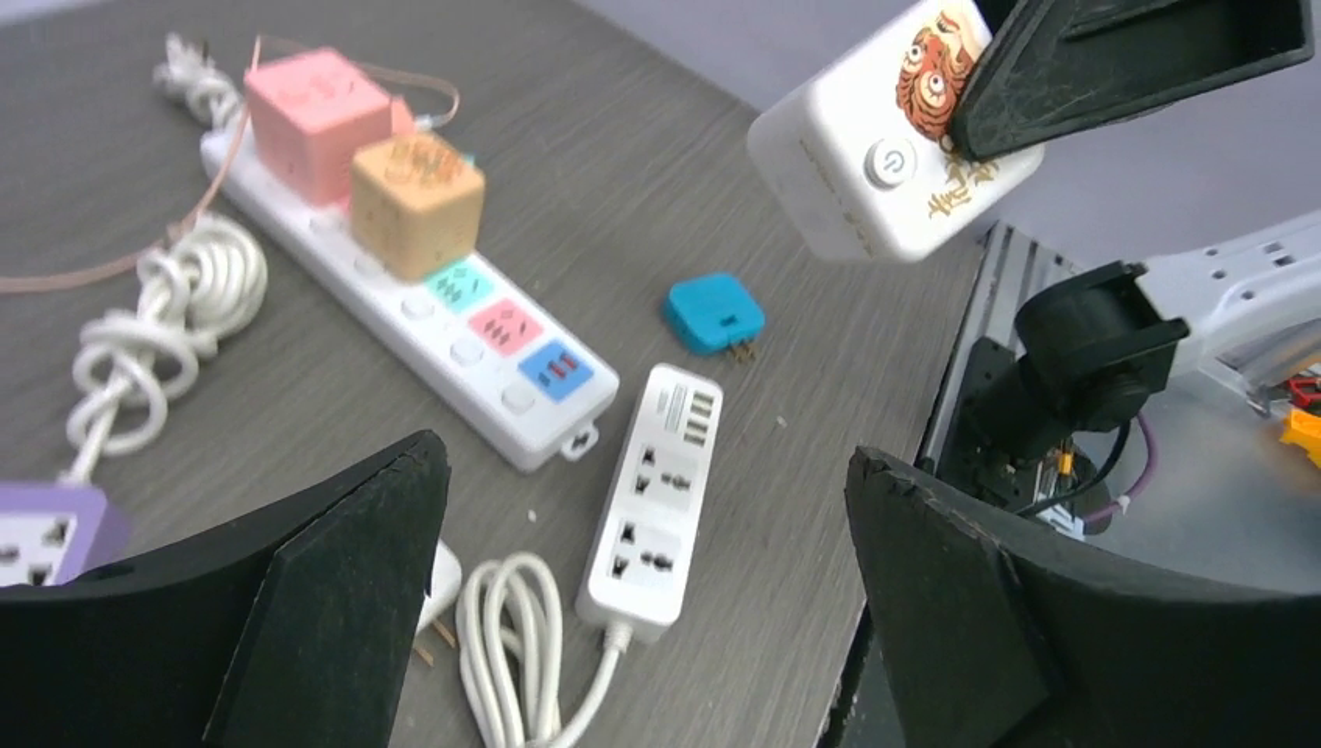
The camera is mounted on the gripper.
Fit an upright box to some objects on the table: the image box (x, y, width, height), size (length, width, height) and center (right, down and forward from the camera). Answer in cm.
blue plug adapter: [665, 273, 100, 82]; [6.5, 5.9, 1.7]; [3.8, -4.2, 49.3] cm

